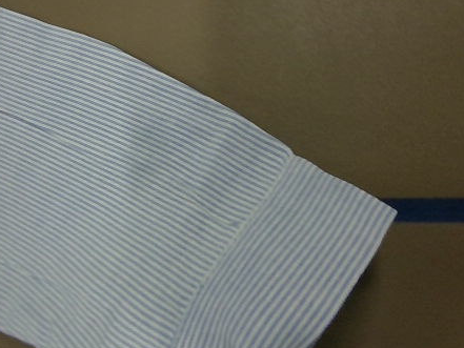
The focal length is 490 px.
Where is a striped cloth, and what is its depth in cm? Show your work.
Pixel: (69, 203)
Opposite edges: (18, 338), (142, 63)
Span in the image = √((142 − 18)² + (338 − 63)²) = 302 px
Actual span ≈ 14.3 cm
Distance from the camera = focal length × actual span / span in the image = 490 × 14.3 / 302 = 23.2 cm
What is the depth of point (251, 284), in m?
0.188
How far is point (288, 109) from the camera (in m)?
0.212
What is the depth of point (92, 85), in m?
0.233
